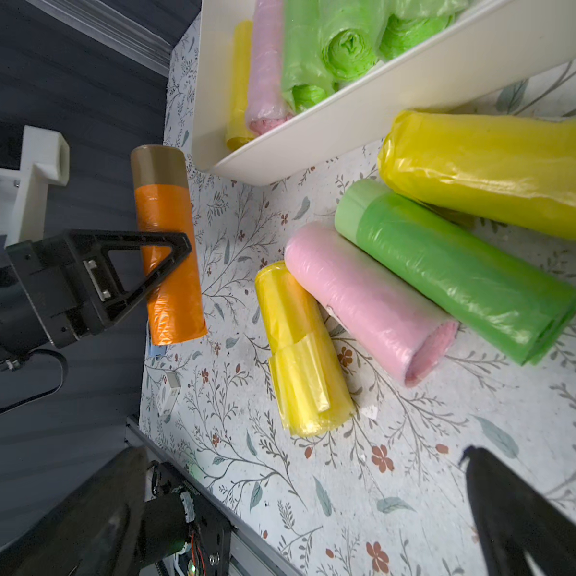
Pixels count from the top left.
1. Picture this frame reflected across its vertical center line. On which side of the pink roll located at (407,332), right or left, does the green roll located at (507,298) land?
Left.
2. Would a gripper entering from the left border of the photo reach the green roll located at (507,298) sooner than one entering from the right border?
No.
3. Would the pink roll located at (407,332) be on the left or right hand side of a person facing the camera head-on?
Left.
